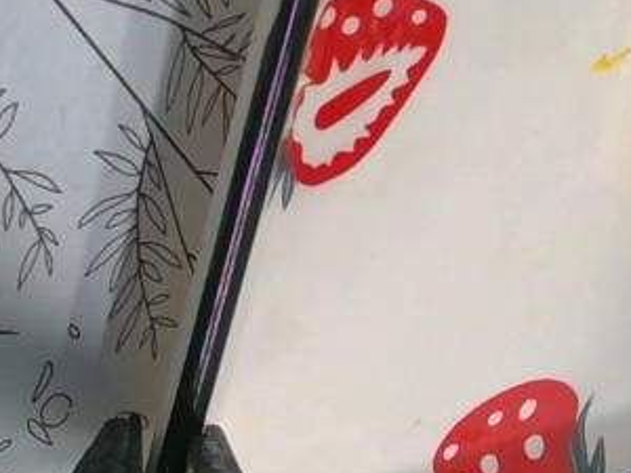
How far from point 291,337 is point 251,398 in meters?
0.01

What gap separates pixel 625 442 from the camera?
11.90 inches

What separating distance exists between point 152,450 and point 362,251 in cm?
5.7

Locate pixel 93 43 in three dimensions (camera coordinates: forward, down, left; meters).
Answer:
(0.118, -0.025, 0.029)

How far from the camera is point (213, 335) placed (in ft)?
0.47

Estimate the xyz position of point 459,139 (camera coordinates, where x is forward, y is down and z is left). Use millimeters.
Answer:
(178, -18, -26)

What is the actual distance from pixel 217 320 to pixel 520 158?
82 millimetres

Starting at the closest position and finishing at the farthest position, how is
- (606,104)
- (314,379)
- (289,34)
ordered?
(289,34), (314,379), (606,104)

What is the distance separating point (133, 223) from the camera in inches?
5.28

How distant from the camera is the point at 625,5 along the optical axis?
0.20 meters

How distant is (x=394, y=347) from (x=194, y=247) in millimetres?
63

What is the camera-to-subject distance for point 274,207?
0.494ft

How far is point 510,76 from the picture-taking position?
181 mm

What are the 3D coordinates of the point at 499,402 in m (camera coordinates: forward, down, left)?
(0.235, 0.042, -0.045)

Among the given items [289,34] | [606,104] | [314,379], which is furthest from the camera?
[606,104]

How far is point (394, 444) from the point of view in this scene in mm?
209

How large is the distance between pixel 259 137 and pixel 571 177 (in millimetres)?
98

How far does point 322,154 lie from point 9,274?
0.186ft

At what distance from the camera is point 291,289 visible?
0.16m

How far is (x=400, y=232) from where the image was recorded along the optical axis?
0.18 metres

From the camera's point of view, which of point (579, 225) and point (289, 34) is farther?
point (579, 225)

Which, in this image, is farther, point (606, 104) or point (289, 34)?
point (606, 104)
